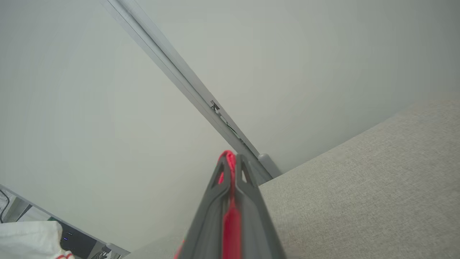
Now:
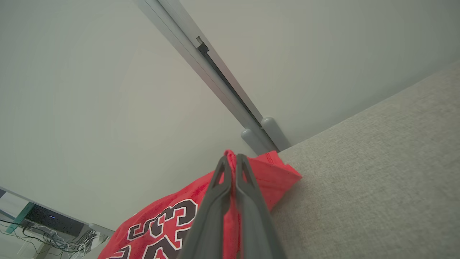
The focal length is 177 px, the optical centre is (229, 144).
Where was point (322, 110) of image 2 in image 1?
[306, 149]
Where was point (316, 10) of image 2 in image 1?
[294, 84]
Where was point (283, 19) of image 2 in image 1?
[271, 89]
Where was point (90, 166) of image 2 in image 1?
[118, 191]
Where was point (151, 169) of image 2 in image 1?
[168, 194]
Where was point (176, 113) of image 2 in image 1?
[194, 150]
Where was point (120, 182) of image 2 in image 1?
[141, 205]
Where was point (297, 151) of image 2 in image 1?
[276, 182]
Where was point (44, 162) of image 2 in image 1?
[80, 186]
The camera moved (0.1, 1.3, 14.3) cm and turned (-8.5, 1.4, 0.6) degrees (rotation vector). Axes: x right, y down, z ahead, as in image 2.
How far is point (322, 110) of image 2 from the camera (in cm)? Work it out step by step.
In image 1: (306, 149)
Lens distortion: small
With the camera's turn undone = (306, 149) rotated by (8.5, -1.4, -0.6) degrees = (301, 122)
Parallax in x = 301 - 322 = -21 px
Pixels from centre = 301 - 229 = 72 px
Depth = (focal length · move right - pixels from centre · move ahead) / parallax = (177 · 0.1 - 72 · 14.3) / (-21) = (17.7 - 1029.6) / (-21) = -1011.9 / (-21) = 48.2 cm
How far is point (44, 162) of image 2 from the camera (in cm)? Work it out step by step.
In image 1: (80, 186)
Lens distortion: too large to triangulate
Depth ≈ 62.0 cm
